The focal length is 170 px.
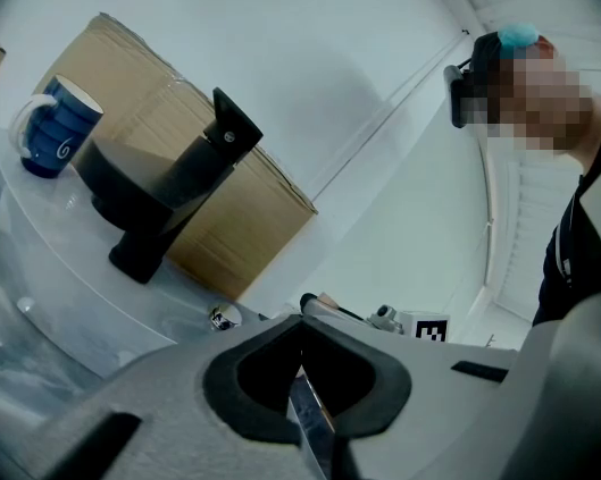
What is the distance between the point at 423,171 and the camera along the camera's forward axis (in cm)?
67.1

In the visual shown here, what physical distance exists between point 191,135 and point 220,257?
0.185 m

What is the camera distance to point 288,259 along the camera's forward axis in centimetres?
30.7

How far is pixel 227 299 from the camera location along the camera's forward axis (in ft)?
0.870

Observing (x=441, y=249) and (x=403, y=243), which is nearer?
(x=403, y=243)

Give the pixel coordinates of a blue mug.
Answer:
[55, 125]

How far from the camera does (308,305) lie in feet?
0.663

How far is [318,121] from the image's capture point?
281 millimetres

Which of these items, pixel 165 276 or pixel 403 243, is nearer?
pixel 165 276

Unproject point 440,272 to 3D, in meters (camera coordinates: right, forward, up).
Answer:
(0.974, 1.004, -0.240)

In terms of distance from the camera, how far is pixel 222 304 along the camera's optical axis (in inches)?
8.21

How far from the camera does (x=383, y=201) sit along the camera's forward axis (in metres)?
0.613

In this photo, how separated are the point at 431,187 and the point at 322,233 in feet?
2.551

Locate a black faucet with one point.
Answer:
(167, 188)

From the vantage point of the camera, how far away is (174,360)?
0.052 metres

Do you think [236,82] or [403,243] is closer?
[236,82]

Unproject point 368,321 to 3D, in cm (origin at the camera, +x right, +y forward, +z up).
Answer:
(10.1, 23.5, -12.3)

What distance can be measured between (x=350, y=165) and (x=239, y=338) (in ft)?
1.096

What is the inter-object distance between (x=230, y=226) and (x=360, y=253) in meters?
0.522
